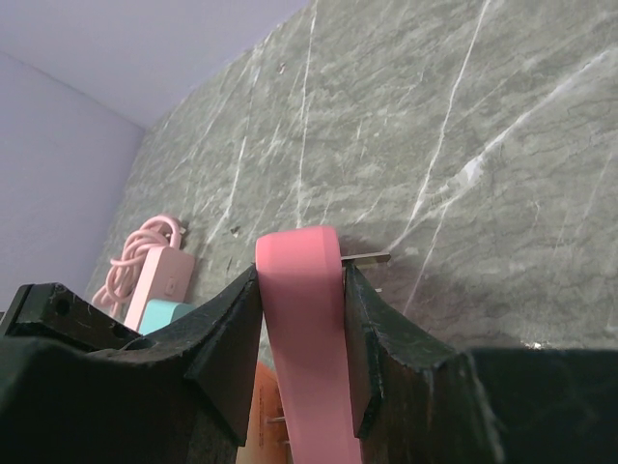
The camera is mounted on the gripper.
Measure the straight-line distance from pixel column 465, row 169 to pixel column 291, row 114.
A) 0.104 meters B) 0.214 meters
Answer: B
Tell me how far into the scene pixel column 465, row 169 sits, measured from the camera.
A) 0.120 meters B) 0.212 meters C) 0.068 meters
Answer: B
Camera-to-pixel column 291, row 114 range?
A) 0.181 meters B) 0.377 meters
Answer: B
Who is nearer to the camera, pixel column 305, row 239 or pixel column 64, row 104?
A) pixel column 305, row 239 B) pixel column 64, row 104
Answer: A
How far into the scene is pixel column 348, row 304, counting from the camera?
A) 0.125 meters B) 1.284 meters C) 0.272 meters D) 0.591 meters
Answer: A
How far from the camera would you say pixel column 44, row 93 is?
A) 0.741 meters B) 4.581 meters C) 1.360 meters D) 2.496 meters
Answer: A
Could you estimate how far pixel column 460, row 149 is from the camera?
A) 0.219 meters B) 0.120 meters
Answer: A
